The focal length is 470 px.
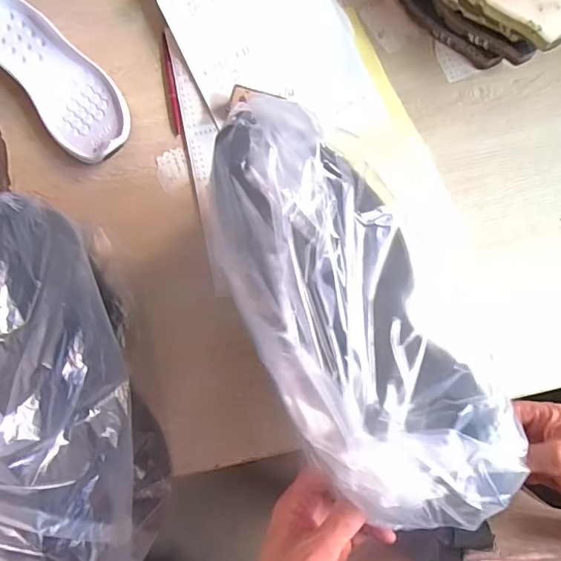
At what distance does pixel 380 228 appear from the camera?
29.7 centimetres

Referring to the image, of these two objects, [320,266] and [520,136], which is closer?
[320,266]

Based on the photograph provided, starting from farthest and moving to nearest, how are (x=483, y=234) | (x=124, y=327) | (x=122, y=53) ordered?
(x=122, y=53)
(x=483, y=234)
(x=124, y=327)

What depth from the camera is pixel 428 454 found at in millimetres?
262

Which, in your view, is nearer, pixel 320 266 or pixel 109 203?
pixel 320 266

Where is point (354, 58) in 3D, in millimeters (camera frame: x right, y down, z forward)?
(92, -277, 582)

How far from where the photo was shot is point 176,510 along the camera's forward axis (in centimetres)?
114.2

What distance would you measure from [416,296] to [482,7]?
0.315 metres

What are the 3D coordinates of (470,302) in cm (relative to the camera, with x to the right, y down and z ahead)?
(22.0, 2.5, 53.8)

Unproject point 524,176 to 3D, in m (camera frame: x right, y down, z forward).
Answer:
(0.295, -0.126, 0.564)

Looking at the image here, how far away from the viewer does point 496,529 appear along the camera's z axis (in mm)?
411

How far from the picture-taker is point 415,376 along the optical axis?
10.88 inches

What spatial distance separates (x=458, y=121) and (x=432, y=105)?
1.51 inches

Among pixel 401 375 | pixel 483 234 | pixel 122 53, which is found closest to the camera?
pixel 401 375

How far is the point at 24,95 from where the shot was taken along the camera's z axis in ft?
1.912

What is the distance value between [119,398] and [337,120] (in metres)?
0.406

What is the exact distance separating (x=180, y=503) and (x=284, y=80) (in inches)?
39.91

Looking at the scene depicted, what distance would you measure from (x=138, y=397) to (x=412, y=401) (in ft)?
1.056

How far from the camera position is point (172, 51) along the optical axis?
1.953ft

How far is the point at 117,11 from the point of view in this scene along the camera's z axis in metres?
0.621

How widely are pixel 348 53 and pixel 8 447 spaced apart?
1.809ft

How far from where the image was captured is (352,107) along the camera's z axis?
57.0cm
